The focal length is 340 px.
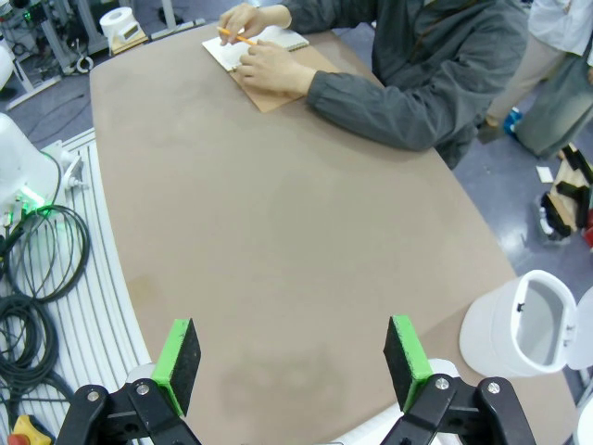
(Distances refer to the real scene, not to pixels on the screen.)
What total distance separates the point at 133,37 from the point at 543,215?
2.511 meters

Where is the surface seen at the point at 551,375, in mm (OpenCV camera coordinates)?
(457, 257, 436)

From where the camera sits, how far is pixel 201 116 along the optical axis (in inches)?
23.50

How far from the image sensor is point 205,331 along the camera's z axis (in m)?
0.447

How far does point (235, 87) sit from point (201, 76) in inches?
3.45

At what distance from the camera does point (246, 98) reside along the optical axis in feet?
2.034

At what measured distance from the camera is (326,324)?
0.463m

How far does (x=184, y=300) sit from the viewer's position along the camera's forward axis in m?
0.462

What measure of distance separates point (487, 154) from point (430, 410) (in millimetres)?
2079

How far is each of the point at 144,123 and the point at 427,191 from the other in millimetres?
547

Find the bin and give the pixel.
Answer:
[519,324]

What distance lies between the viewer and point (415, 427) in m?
0.074

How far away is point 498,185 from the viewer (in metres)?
1.673

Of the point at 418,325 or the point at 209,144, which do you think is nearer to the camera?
the point at 418,325

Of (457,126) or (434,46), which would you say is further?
(434,46)

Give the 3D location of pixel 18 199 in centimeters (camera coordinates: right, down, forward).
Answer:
(-63.2, -7.3, 57.2)

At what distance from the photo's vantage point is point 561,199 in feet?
5.438
